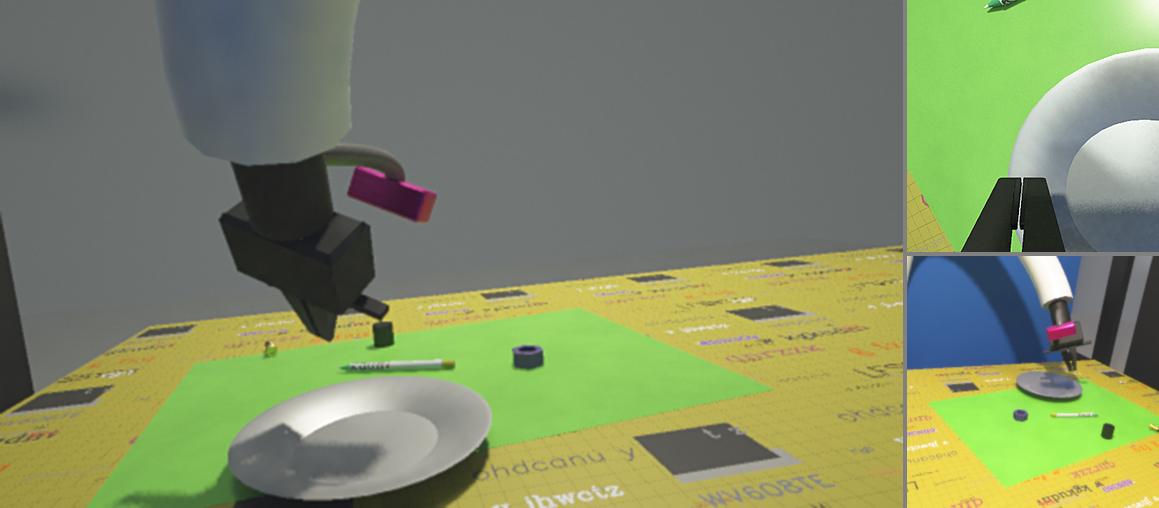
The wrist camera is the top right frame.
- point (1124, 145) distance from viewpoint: 13.7 centimetres
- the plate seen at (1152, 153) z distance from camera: 13.1 centimetres
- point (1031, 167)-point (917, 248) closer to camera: point (1031, 167)
